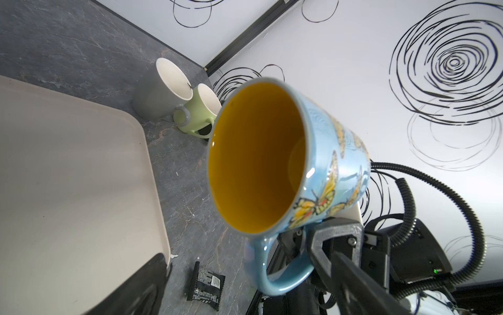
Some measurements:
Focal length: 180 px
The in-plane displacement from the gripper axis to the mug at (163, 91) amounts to 14.9 centimetres left and 5.1 centimetres up.
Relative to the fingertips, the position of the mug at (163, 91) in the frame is higher.
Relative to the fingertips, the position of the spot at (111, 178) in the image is higher.
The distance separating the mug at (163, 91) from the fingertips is 31.1 centimetres.
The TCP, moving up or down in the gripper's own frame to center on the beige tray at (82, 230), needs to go 8.0 centimetres down.
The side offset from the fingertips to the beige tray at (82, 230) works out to 20.3 centimetres left.
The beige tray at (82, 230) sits 21.5 centimetres from the camera.
